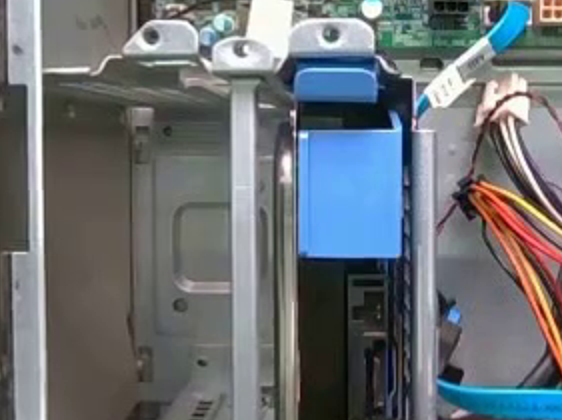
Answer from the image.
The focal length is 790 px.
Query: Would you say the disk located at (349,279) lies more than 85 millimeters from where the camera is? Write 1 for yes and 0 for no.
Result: 1
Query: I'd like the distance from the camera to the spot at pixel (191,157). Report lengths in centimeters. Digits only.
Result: 32.1
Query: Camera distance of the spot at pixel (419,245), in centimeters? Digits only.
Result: 17.1
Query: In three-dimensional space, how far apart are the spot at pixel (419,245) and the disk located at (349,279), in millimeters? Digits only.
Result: 17
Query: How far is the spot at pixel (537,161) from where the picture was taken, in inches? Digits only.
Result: 12.0
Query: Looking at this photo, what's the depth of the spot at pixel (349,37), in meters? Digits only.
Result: 0.157
